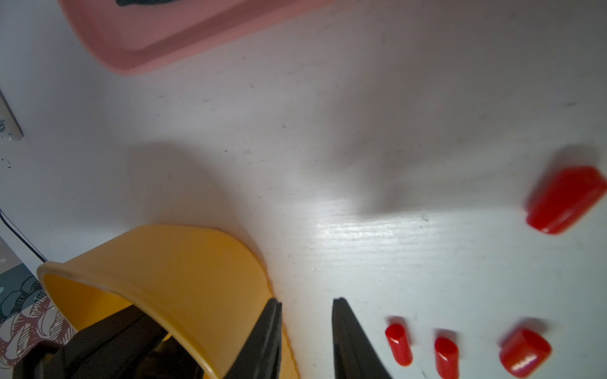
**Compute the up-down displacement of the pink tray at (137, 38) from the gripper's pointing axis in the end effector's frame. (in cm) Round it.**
10 cm up

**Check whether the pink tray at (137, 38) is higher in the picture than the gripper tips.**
yes

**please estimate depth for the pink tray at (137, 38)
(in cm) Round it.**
11 cm

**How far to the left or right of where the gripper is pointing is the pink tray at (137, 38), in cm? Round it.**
9 cm to the left

